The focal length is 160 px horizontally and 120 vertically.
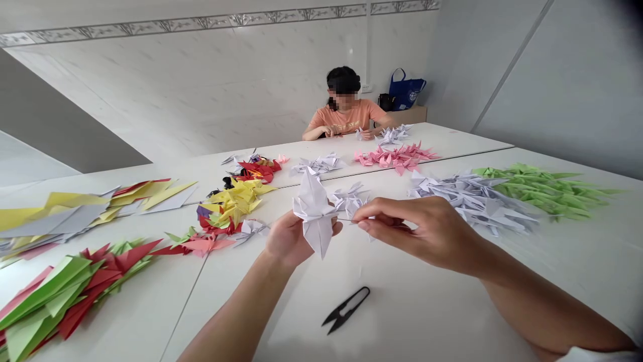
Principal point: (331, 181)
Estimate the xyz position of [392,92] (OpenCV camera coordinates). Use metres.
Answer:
(0.674, -1.315, 1.770)

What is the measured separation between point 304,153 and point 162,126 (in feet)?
5.66

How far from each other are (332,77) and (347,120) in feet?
1.12

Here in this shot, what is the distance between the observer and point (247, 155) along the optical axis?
944mm

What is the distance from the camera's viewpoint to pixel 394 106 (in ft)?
6.00

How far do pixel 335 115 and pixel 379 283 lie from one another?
120.3 cm

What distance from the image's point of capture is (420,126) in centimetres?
97.1

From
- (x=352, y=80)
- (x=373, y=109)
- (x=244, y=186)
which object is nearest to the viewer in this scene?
(x=244, y=186)

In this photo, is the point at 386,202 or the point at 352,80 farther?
the point at 352,80

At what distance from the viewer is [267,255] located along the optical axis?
0.20 metres

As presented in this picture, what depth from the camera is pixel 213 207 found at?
53.9 cm

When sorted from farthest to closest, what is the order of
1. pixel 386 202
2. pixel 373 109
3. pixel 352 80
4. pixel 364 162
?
pixel 373 109 > pixel 352 80 > pixel 364 162 > pixel 386 202

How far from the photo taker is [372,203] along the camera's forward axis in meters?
0.14

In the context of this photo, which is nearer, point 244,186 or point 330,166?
point 244,186

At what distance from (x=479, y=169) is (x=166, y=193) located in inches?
50.06

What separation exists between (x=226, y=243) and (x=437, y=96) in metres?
2.44

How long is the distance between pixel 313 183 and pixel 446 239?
0.14 meters

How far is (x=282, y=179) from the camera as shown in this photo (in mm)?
652

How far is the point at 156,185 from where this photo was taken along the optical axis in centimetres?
74.9

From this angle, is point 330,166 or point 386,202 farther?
point 330,166

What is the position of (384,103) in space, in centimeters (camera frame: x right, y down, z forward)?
(60.9, -120.9, 185.2)

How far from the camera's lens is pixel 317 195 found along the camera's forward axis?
18.2 centimetres

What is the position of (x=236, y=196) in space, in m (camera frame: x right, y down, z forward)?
(-0.328, 0.068, 0.545)
